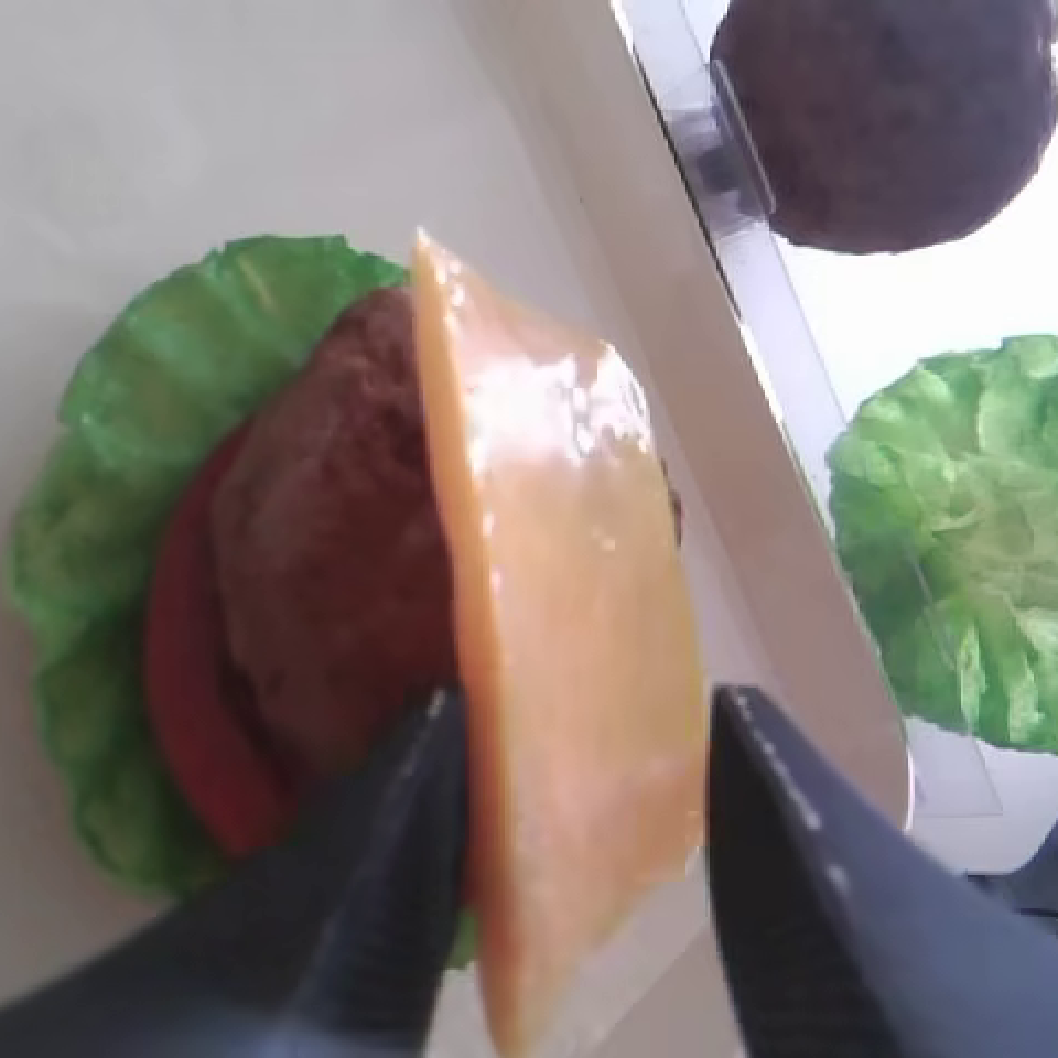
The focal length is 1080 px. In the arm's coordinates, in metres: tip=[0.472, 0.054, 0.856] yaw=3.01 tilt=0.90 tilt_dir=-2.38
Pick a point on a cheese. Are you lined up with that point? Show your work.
Cheese: pixel (547, 574)
Going straight down, the gripper lands at: (591, 729)
Gap right in the image ≈ -0.009 m
Gap up in the image ≈ 0.016 m
Image right, in the arm's axes = (cos(yaw), sin(yaw)) = (cos(3.01), sin(3.01)) = (-0.991, 0.131)
Image up, in the arm's axes = (-sin(yaw), cos(yaw)) = (-0.131, -0.991)
Move = gap right × image right + gap up × image up = -0.009 × (-0.991, 0.131) + 0.016 × (-0.131, -0.991) = (0.007, -0.017) m
New position = tip + move = (0.472, 0.054) + (0.007, -0.017) = (0.479, 0.037) m
Distance to move = √(0.007² + (-0.017)²) = 0.018 m
Lined up (within 0.02 m)? 0.018 < 0.02, so yes
